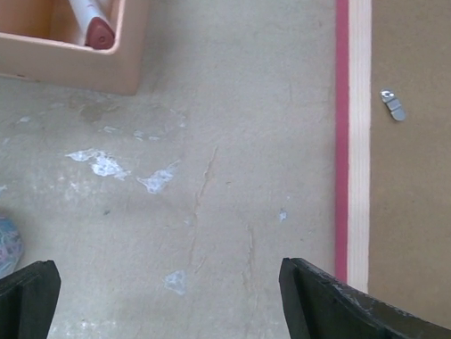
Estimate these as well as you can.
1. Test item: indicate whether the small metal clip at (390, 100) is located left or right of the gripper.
Right
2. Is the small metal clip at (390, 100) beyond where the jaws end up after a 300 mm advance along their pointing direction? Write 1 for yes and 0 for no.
0
